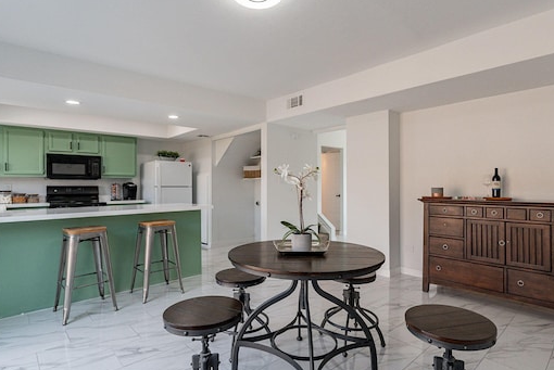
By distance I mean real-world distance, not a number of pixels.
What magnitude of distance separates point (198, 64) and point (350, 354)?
3.04 m

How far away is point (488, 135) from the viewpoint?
3.51 m

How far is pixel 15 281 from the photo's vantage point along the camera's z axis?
2.89 meters

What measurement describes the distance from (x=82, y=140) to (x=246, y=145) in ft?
9.51

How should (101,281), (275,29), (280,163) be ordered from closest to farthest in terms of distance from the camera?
1. (275,29)
2. (101,281)
3. (280,163)

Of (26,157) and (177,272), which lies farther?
(26,157)

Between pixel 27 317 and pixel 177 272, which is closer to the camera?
pixel 27 317

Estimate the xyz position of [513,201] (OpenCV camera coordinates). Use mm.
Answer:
(2192, 153, 2919)

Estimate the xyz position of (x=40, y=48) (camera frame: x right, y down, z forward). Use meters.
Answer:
(-2.19, -1.27, 2.99)

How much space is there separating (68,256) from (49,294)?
575mm

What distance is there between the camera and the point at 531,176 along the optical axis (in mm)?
3206

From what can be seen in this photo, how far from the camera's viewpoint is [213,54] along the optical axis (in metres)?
3.13

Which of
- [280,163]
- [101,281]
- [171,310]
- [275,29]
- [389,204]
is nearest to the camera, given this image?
[171,310]

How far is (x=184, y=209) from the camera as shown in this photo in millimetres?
3960

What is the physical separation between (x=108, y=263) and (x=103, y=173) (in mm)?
3297

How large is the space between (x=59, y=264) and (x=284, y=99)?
3.34 metres

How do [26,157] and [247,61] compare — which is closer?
[247,61]

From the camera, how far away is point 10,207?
4652 millimetres

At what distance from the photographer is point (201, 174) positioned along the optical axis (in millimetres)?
6502

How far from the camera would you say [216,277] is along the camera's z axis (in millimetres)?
2282

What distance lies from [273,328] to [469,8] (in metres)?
2.87

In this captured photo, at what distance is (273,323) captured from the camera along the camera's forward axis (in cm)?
269

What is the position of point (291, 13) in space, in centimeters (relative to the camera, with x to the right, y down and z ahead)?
(11, -129, 240)
